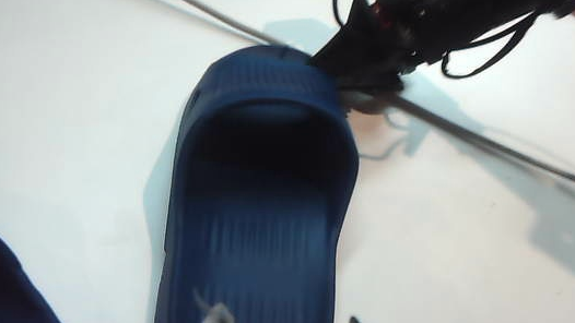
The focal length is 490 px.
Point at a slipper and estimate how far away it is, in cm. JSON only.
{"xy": [267, 157], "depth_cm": 32.3}
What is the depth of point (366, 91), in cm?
45.2
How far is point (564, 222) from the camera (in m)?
0.415
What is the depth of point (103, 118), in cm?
33.2
